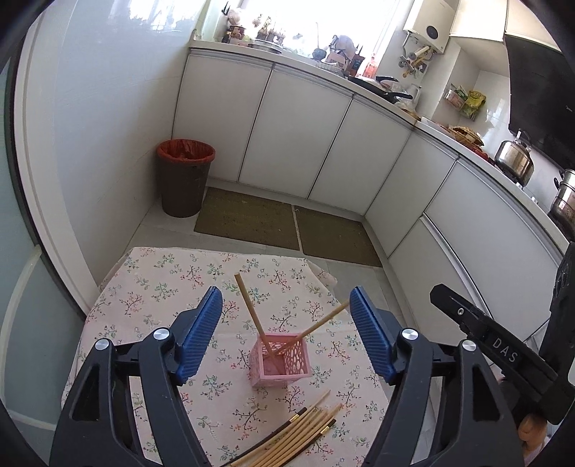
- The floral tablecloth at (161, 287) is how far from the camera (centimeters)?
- 40.1 cm
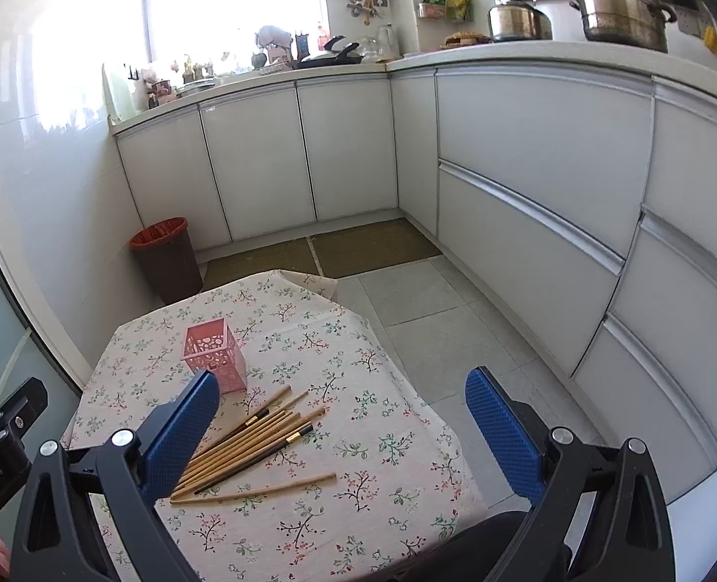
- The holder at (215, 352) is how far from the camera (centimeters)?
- 39.6 cm
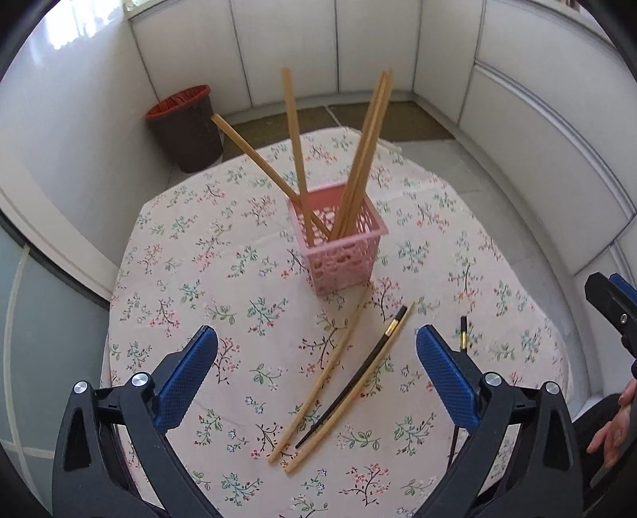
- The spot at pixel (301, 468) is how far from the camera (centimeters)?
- 18.7 cm
